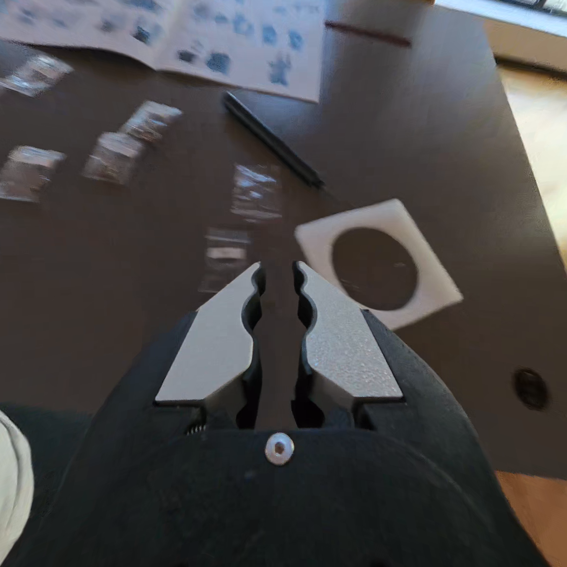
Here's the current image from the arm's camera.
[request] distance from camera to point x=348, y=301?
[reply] about 9.9 centimetres
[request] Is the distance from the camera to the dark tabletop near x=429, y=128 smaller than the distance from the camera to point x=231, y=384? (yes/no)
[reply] no
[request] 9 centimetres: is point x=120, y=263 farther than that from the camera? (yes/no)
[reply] yes
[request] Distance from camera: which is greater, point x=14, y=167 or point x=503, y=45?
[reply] point x=503, y=45
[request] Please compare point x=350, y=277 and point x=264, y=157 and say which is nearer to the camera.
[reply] point x=350, y=277
